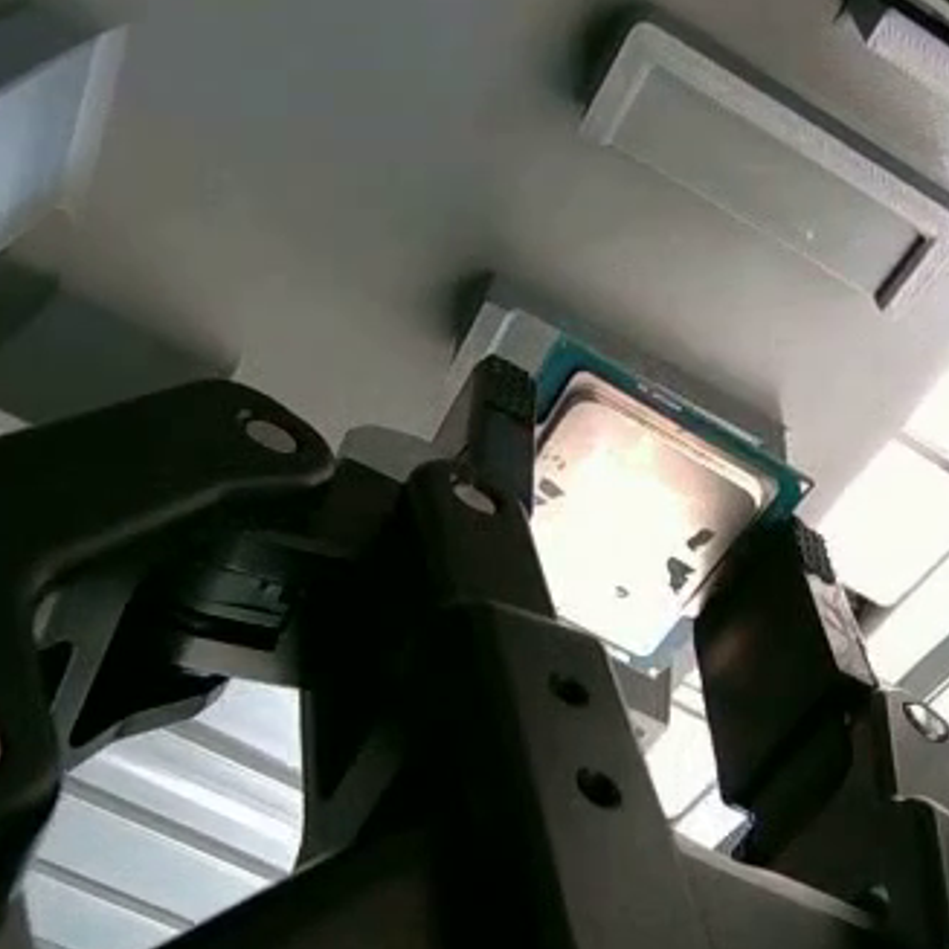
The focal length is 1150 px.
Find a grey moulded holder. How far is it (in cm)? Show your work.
Pixel: (787, 169)
Edges: (606, 67), (945, 263)
Span in pixels = √((945 − 606)² + (263 − 67)²) = 392 px
Physical span ≈ 5.8 cm
Depth = focal length × physical span / span in pixels = 1150 × 5.8 / 392 = 17.0 cm
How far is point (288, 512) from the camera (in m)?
0.108
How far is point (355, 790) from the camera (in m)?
0.099
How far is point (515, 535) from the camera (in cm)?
11.1
